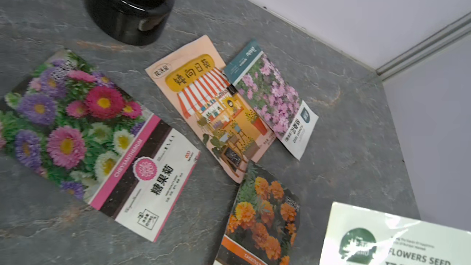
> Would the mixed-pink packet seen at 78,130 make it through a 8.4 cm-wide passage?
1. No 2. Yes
1. No
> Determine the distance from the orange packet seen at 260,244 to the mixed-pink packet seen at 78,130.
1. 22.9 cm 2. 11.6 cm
1. 22.9 cm
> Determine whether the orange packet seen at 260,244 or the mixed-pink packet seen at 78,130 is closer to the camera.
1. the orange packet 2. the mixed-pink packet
2. the mixed-pink packet
